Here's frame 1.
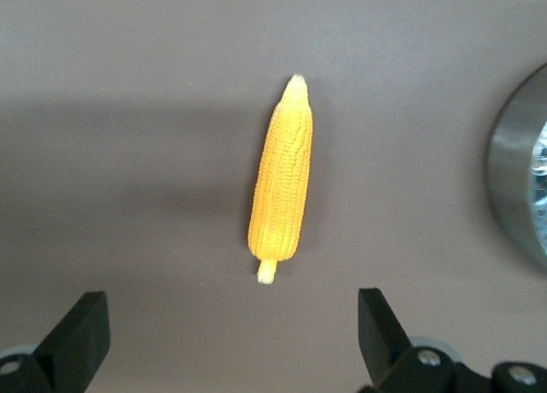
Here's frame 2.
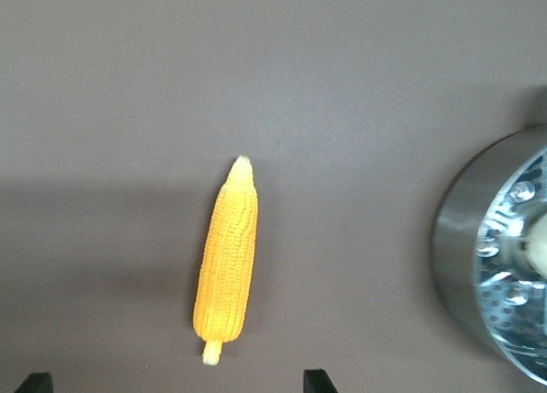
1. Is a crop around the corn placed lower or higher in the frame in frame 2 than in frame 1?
Lower.
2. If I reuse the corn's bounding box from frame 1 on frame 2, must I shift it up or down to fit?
Down.
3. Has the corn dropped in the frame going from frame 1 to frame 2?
Yes.
